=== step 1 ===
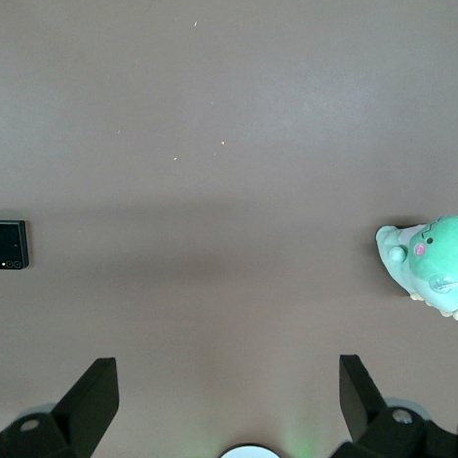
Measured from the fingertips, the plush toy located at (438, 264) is 384 millimeters away.
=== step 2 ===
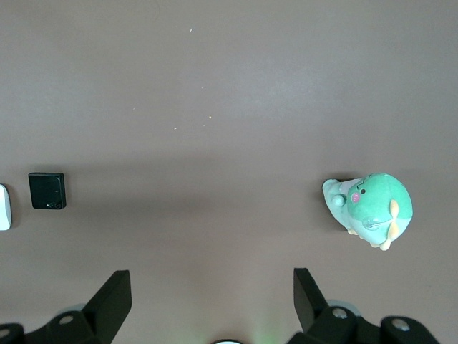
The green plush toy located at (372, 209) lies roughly 385 millimeters from the fingertips.
